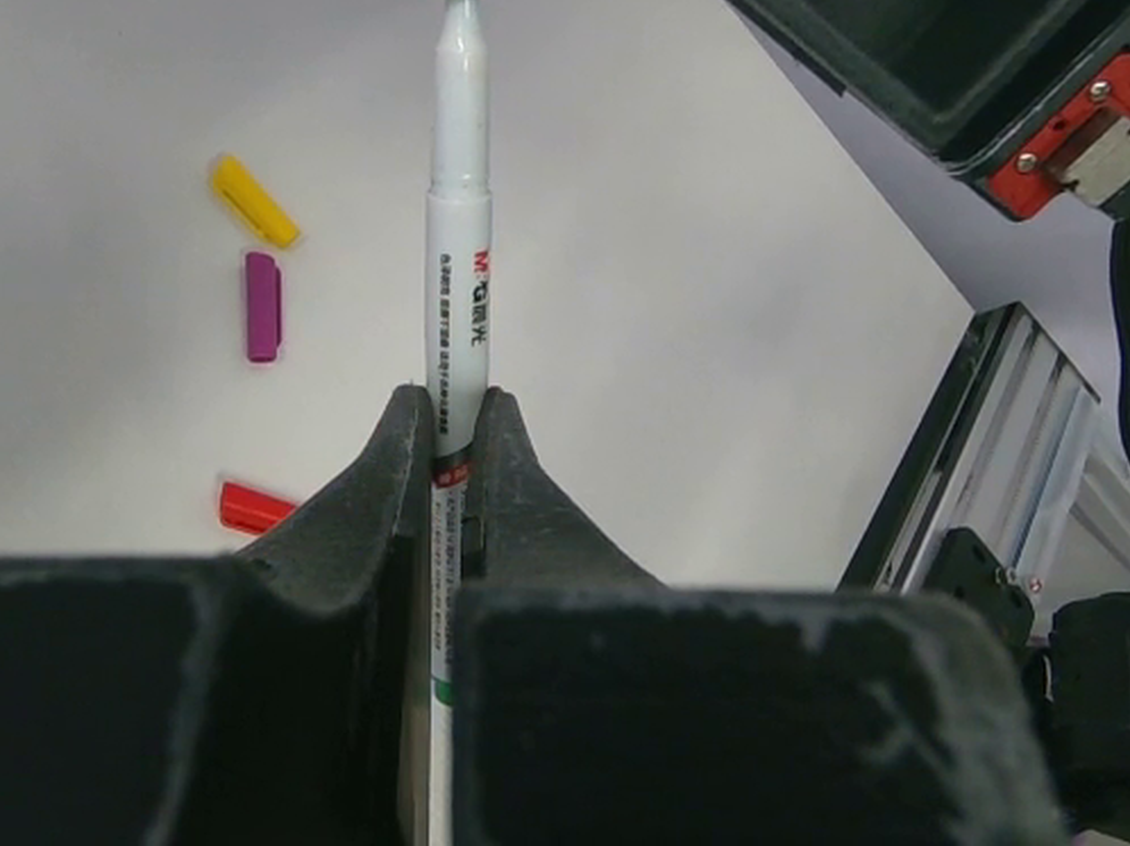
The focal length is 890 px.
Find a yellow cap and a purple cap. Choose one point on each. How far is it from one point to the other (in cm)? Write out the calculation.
Yellow cap: pixel (255, 200), depth ≈ 34.9 cm
Purple cap: pixel (262, 307), depth ≈ 33.7 cm
Difference across the image ≈ 4.2 cm
Depth difference = 34.9 - 33.7 = 1.2 cm
Distance = √(difference across the image² + depth difference²) = √(4.2² + 1.2²) = 4.4 cm
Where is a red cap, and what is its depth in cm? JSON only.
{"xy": [255, 506], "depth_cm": 31.2}
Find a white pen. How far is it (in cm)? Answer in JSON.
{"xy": [457, 212], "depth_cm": 12.8}
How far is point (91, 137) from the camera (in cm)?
33.3
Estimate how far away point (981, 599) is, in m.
0.475
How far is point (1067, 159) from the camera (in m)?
0.098
